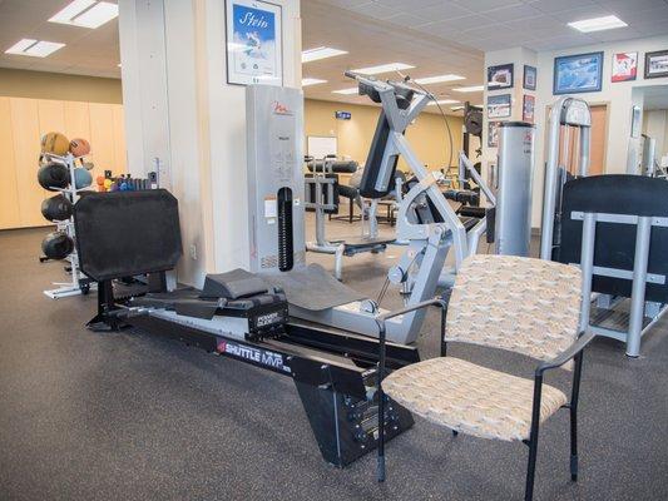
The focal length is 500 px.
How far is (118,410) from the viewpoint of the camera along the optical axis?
256 centimetres

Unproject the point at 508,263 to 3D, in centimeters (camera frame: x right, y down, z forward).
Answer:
(69, 5, 196)

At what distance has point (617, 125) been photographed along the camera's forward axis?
756 centimetres

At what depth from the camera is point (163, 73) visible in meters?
4.62

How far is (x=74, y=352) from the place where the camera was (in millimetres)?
3371

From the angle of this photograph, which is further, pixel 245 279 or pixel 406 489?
pixel 245 279

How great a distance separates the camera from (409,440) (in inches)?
88.3

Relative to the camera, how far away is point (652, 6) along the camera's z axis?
19.2 ft

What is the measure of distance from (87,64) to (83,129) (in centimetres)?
119

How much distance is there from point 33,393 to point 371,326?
200 cm

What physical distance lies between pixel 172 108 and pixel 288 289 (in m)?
2.09

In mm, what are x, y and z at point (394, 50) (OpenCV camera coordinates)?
(1020, -3380, 8415)

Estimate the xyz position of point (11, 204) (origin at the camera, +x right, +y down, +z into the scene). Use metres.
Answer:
(-5.83, -0.83, 9.17)

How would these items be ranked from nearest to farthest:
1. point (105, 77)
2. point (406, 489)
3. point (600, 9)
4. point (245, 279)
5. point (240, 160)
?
point (406, 489) < point (245, 279) < point (240, 160) < point (600, 9) < point (105, 77)

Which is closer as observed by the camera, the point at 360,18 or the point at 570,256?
the point at 570,256

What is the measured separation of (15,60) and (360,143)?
965cm

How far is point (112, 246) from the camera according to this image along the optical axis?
11.8 ft

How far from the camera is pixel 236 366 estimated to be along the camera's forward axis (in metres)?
3.10

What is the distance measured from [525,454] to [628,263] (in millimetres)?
1753

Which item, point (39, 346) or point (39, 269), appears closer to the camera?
point (39, 346)

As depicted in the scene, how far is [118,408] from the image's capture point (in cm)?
257

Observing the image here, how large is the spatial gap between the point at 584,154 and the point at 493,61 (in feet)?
16.0

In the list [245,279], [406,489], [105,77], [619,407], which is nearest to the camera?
[406,489]
